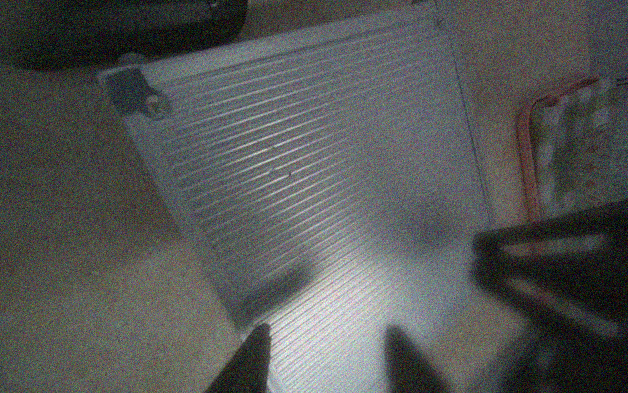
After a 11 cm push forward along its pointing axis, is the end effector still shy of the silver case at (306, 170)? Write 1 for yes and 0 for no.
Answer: 0
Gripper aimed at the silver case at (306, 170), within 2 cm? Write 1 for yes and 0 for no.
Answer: 0
